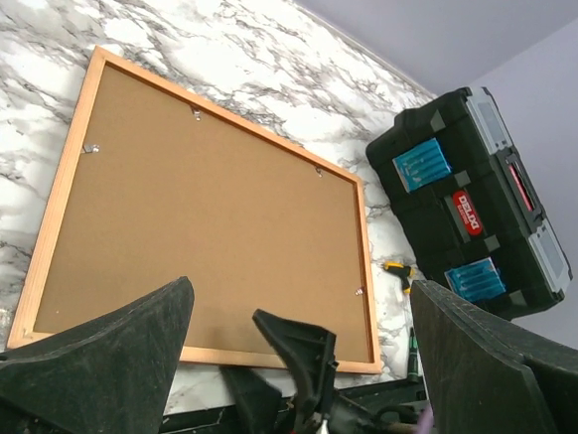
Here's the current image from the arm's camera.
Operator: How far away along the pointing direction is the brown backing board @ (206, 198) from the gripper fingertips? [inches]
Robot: 10.8 inches
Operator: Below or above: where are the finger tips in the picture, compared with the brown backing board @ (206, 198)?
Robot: below
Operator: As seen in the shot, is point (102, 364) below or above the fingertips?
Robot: below
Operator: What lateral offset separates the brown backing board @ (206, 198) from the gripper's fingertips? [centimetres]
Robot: left: 13.7 centimetres
